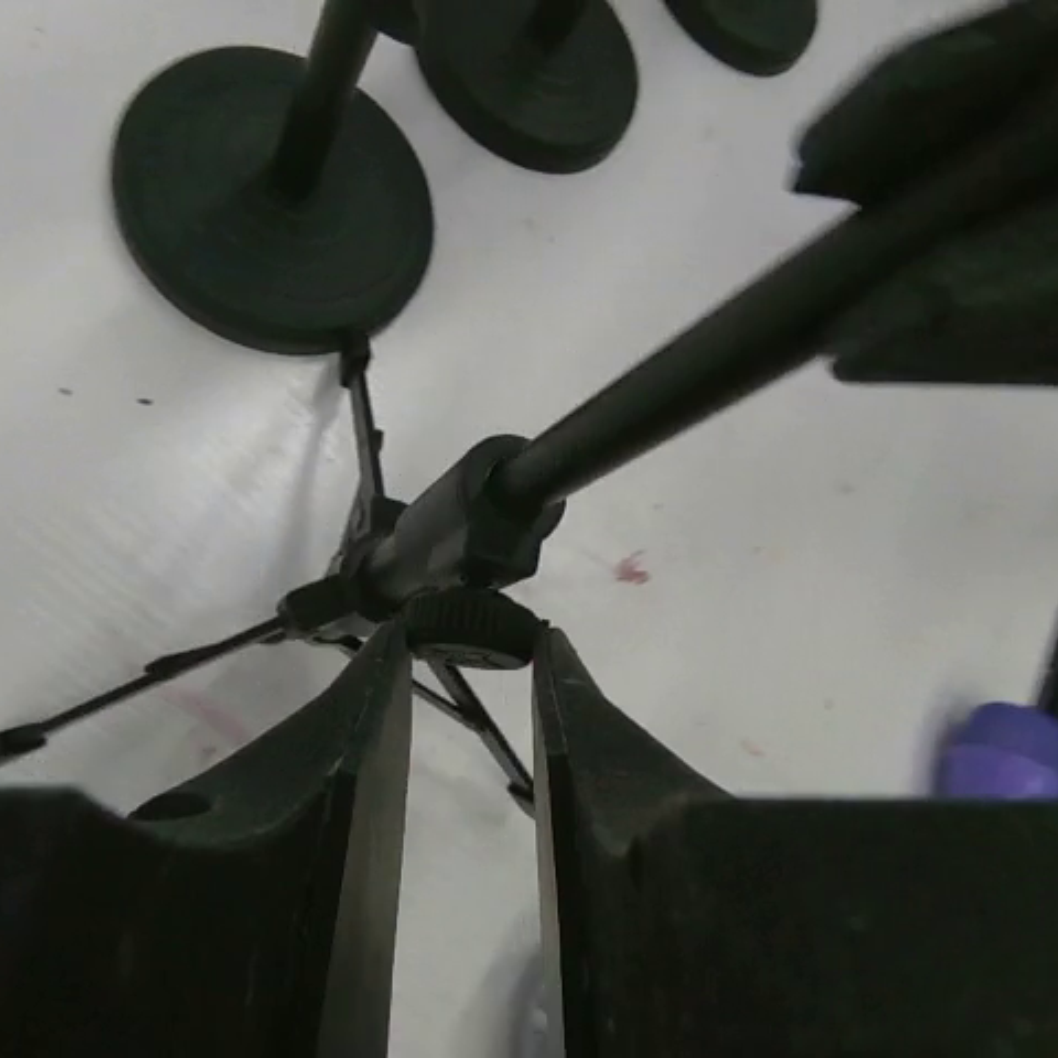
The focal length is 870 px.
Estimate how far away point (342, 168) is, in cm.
31.7
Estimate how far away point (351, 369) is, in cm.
30.9
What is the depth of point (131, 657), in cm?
26.5
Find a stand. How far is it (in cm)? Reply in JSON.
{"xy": [274, 210], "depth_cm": 30.1}
